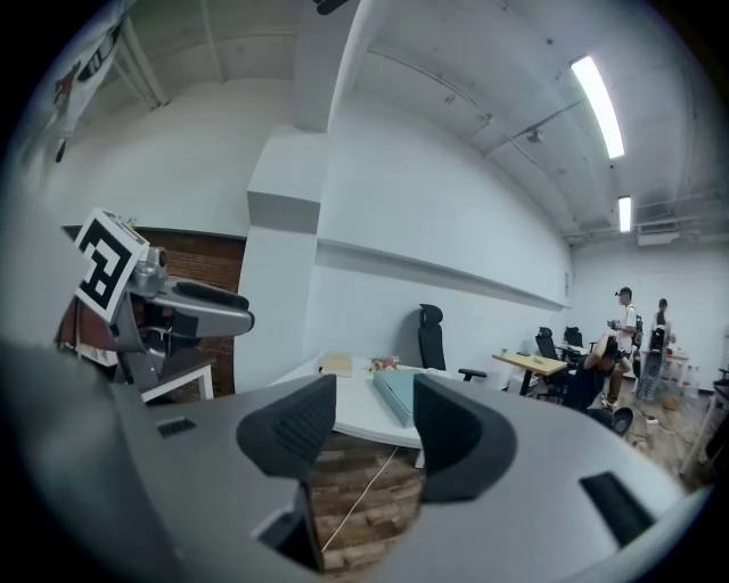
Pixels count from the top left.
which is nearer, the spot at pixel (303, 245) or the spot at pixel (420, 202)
The spot at pixel (303, 245)
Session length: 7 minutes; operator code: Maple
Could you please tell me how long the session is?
7 minutes
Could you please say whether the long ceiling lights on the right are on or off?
The ceiling lights are on.
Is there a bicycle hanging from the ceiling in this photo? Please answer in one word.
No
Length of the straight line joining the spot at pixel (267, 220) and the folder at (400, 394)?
110.5 cm
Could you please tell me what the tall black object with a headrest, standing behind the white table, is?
An office chair
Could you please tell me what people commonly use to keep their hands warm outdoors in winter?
Gloves or mittens
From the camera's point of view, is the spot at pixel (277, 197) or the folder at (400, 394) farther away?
The spot at pixel (277, 197)
